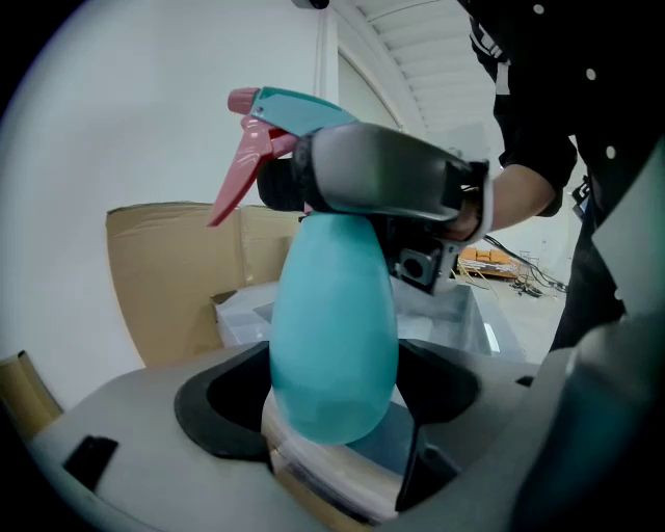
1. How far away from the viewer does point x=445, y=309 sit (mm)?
399 millimeters.
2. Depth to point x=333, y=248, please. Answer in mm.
76 millimeters.
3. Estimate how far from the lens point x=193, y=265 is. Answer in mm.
273 millimeters.
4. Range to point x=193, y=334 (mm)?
271 millimeters.
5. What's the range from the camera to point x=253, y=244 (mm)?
377 millimeters.
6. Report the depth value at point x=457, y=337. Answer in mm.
323 millimeters.
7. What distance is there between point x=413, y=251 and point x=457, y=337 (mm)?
389 millimeters.
